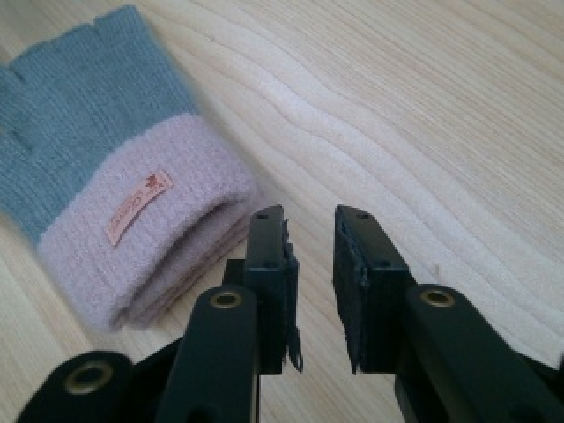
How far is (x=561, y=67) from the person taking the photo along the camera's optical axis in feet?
0.62

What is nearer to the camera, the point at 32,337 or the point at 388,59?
the point at 32,337

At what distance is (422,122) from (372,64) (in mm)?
41

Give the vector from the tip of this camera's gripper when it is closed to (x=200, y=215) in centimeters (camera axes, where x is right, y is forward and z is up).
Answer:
(-3.7, 2.7, 0.5)

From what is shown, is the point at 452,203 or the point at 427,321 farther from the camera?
the point at 452,203

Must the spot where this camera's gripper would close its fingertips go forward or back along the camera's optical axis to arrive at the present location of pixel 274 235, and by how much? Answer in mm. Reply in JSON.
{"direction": "back", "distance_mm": 24}

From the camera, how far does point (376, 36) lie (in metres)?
0.20

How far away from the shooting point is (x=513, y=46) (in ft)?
0.64

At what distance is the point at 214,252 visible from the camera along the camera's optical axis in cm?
16.3

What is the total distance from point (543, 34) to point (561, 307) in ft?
0.45

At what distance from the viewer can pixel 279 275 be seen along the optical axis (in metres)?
0.07

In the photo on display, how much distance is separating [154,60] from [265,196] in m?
0.10

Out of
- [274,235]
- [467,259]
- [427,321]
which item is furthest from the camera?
[467,259]

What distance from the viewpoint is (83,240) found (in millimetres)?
143

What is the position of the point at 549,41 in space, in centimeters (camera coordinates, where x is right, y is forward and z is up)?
(13.6, 19.4, 8.6)

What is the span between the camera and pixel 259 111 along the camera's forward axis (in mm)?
192

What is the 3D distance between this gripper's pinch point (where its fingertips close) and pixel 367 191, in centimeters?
7.2

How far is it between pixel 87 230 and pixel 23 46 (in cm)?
14.7

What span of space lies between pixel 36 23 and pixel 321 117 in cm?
18.1

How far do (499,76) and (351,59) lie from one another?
0.241 ft

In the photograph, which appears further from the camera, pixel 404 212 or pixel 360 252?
pixel 404 212

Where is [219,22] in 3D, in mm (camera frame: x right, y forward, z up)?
(-35, 213, 106)

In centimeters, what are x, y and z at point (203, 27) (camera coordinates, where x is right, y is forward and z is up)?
(-4.4, 21.3, 10.3)

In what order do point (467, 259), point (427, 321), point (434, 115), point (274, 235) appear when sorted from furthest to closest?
point (434, 115)
point (467, 259)
point (274, 235)
point (427, 321)

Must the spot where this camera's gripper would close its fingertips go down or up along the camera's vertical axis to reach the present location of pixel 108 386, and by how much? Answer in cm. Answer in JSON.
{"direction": "down", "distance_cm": 1.8}

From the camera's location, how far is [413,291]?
0.07 metres

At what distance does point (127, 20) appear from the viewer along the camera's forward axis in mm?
212
